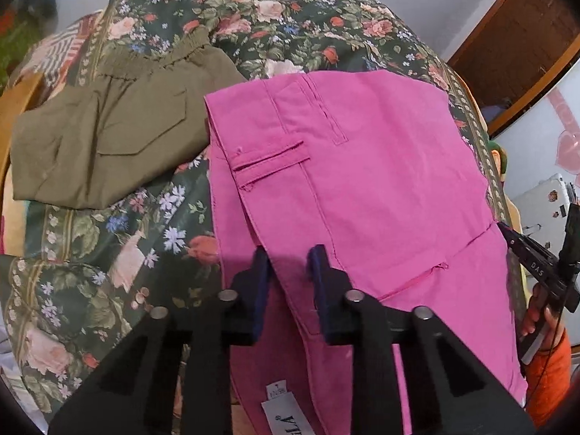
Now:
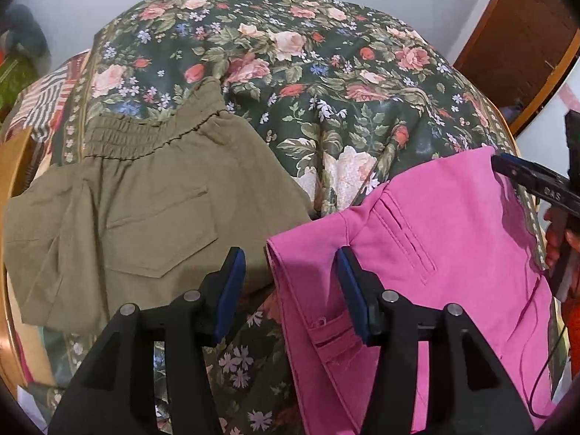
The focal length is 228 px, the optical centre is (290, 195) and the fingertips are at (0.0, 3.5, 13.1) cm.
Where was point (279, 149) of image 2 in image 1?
[241, 67]
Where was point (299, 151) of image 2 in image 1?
[254, 67]
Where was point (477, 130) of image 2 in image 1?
[422, 78]
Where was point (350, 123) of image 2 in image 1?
[292, 48]
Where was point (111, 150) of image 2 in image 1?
[119, 72]
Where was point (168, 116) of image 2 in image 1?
[166, 54]
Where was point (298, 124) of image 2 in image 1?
[257, 52]
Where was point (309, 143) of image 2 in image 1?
[262, 62]
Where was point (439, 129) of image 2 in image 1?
[377, 67]
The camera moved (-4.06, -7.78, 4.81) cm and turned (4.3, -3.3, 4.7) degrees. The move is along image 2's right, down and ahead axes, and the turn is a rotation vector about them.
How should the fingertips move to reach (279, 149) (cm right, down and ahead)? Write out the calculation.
Same point in image 1: (241, 67)
Lens distortion: too large to triangulate
Depth ≈ 16.9 cm
Right of the camera = (x − centre x) × depth ÷ focal length = (279 − 290) × 16.9 ÷ 228 = -0.8 cm
Down from the camera = (y − centre y) × depth ÷ focal length = (149 − 195) × 16.9 ÷ 228 = -3.4 cm
From the fingertips = (right, down, depth) − fingertips = (-0.8, -3.4, 16.9) − (0.0, 3.5, 13.1) = (-0.8, -6.9, 3.8) cm
Would closing now pinch that exact spot? no
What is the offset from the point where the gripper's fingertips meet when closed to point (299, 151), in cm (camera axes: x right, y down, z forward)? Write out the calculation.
Same point in image 1: (254, 67)
Lens distortion: too large to triangulate
Depth ≈ 15.8 cm
Right of the camera = (x − centre x) × depth ÷ focal length = (299 − 290) × 15.8 ÷ 228 = 0.6 cm
Down from the camera = (y − centre y) × depth ÷ focal length = (151 − 195) × 15.8 ÷ 228 = -3.0 cm
From the fingertips = (right, down, depth) − fingertips = (0.6, -3.0, 15.8) − (0.0, 3.5, 13.1) = (0.6, -6.5, 2.7) cm
Would closing now pinch that exact spot? no
